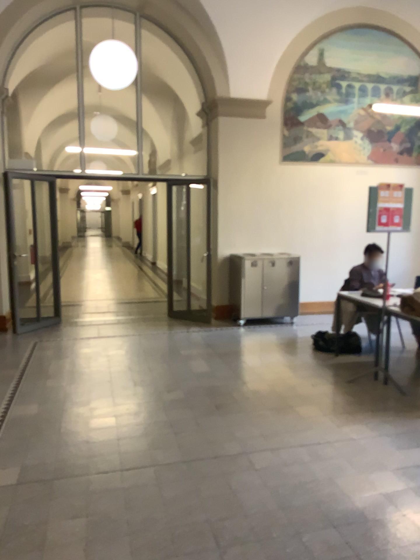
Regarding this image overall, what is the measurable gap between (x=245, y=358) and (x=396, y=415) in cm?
174

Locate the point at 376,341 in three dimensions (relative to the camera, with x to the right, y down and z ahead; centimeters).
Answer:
(158, 64, 436)

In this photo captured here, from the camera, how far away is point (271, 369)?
4.62 meters

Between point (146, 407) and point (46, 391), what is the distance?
970 millimetres

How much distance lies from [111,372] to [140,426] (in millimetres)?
1216

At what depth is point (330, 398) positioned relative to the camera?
12.9 feet

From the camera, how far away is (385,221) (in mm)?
4043

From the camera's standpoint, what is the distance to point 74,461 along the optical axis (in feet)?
9.57

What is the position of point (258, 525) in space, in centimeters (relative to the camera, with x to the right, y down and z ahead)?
(25, 126, 233)

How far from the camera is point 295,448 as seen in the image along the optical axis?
3080mm

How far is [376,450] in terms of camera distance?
3047 millimetres

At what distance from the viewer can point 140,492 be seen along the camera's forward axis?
2.59 meters

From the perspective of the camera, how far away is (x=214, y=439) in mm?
3211

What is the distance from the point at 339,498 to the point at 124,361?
281 centimetres

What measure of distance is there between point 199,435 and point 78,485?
92 centimetres

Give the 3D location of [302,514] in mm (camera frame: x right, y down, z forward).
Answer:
(483, 1252, 2408)

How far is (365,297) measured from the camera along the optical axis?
4645 mm
